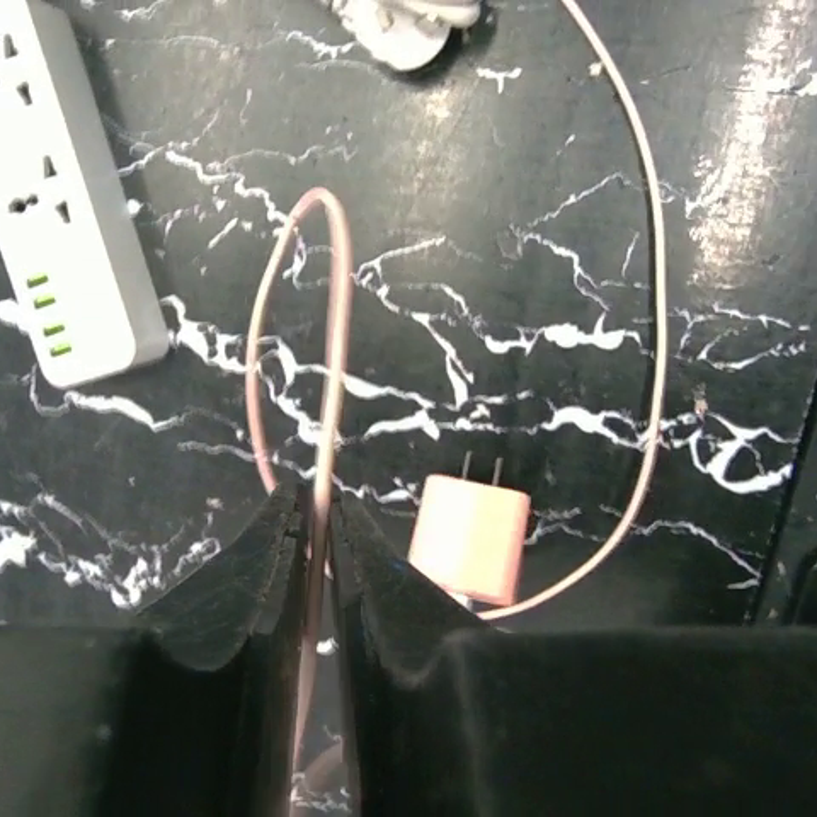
(1) In the wrist camera image, does the plug at (468, 537) need to be moved right or left to be at the white power strip at (7, 51)?
Solution: left
(2) Does moving the gripper forward 90 millimetres result in the fingertips passing the plug at (468, 537)? Yes or no?
Solution: yes
(3) Say the robot moves its gripper 400 millimetres forward in the direction it's pointing. Would the fingertips end up short of where they'd be level with the white power strip at (7, 51)? Yes or no?
Solution: no
